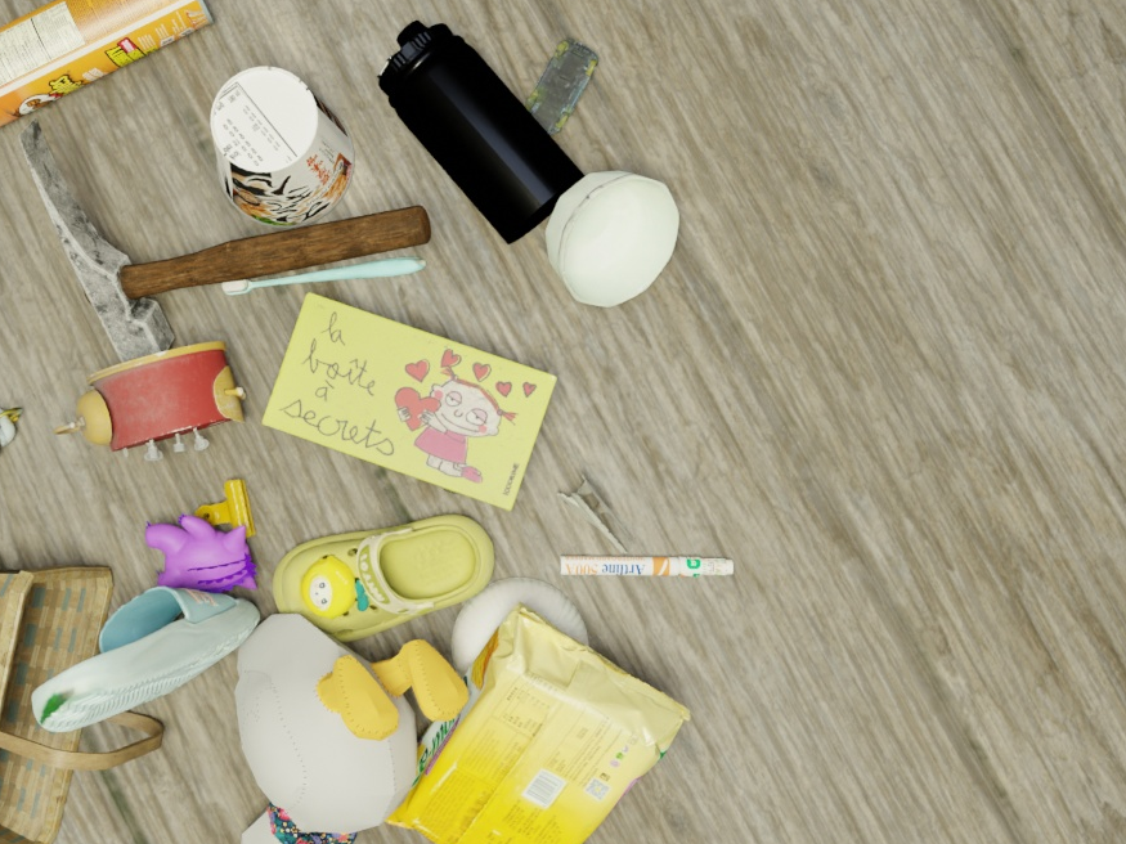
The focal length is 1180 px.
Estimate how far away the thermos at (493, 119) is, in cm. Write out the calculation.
Opposite edges: (398, 37), (550, 214)
Physical size parallel to the image plane: about 19.9 cm
Apparent size = sqrt((550 - 398)^2 + (214 - 37)^2) = 233 px
Depth = focal length * physical size / apparent size = 1180 * 19.9 / 233 = 100.8 cm
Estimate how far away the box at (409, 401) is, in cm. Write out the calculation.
Opposite edges: (282, 356), (535, 443)
Physical size parallel to the image plane: about 22.5 cm
Apparent size = sqrt((535 - 282)^2 + (443 - 356)^2) = 268 px
Depth = focal length * physical size / apparent size = 1180 * 22.5 / 268 = 99.1 cm
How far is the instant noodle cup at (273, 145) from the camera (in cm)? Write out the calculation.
Opposite edges: (281, 68), (281, 226)
Physical size parallel to the image plane: about 13.3 cm
Apparent size = 226 - 68 = 158 px
Depth = focal length * physical size / apparent size = 1180 * 13.3 / 158 = 99.3 cm
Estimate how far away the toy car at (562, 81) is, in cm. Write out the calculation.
Opposite edges: (586, 45), (540, 124)
Physical size parallel to the image plane: about 8.0 cm
Apparent size = sqrt((586 - 540)^2 + (124 - 45)^2) = 91 px
Depth = focal length * physical size / apparent size = 1180 * 8.0 / 91 = 103.7 cm
